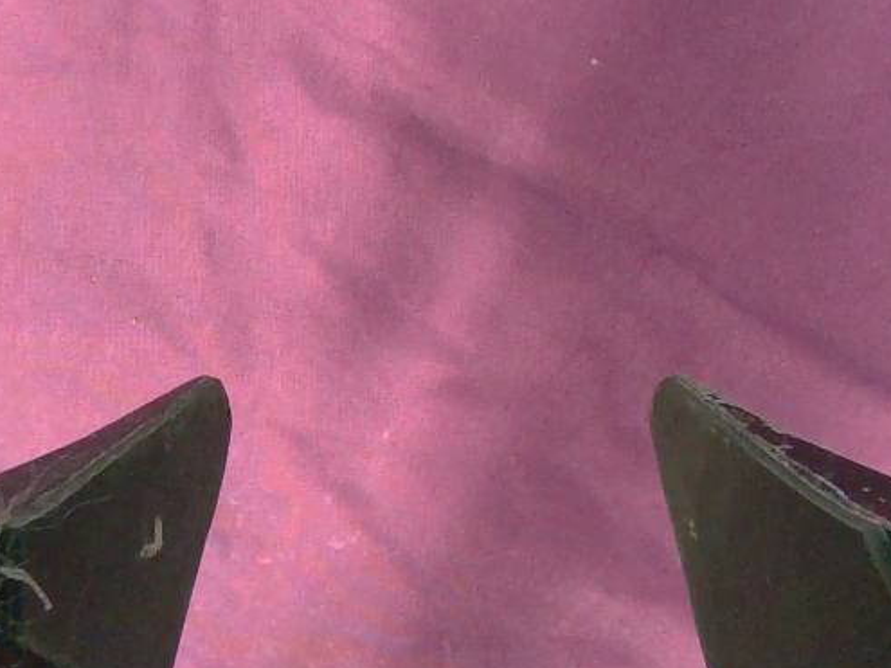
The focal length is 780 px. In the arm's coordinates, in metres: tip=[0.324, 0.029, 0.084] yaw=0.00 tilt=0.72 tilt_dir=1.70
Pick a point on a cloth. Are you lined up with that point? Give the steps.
Cloth: at (443, 143)
Going straight down, the gripper lands at: (472, 317)
Offset right in the picture ≈ -0.008 m
Offset up in the picture ≈ 0.049 m
Picture right, in the arm's axes = (cos(yaw), sin(yaw)) = (cos(0.00), sin(0.00)) = (1.000, 0.000)
Picture up, in the arm's axes = (-sin(yaw), cos(yaw)) = (0.000, 1.000)
Move = offset right × picture right + offset up × picture up = -0.008 × (1.000, 0.000) + 0.049 × (0.000, 1.000) = (-0.008, 0.049) m
Target = tip + move = (0.324, 0.029) + (-0.008, 0.049) = (0.316, 0.078) m
Length of the move = √((-0.008)² + 0.049²) = 0.050 m
Lined up (within 0.02 m)? 0.050 ≥ 0.02, so no
